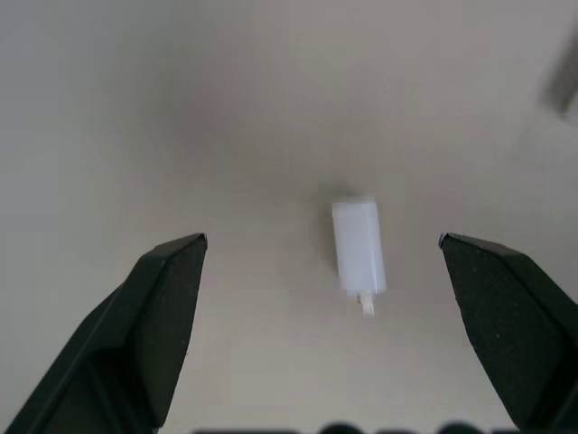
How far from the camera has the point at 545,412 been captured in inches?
2.48

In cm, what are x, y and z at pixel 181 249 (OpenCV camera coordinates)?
(-2.5, 0.7, 8.1)

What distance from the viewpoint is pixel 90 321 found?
0.062m

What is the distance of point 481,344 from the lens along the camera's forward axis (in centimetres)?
8.2

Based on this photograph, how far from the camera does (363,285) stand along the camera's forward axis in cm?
15.4

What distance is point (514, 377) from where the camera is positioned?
0.231ft

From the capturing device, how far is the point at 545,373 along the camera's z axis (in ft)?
0.205

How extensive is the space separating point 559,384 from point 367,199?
0.127 metres

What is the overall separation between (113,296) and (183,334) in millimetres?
20

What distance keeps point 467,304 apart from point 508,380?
0.066 feet

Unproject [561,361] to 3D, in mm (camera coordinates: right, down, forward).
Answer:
(46, 24, 59)

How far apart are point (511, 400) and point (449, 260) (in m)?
0.038

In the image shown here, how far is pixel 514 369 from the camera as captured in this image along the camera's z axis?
0.070 metres

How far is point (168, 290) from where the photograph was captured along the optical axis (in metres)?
0.072

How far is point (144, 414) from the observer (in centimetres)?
6.5

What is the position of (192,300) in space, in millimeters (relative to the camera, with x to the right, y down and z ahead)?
(-24, 20, 88)

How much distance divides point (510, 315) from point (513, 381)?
1.3 centimetres
